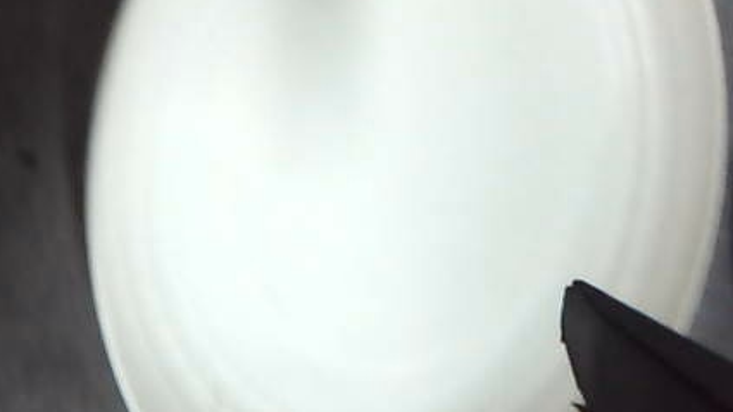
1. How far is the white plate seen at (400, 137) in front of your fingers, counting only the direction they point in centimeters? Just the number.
9.7
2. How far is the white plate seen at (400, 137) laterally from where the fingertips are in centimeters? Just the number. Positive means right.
+3.3
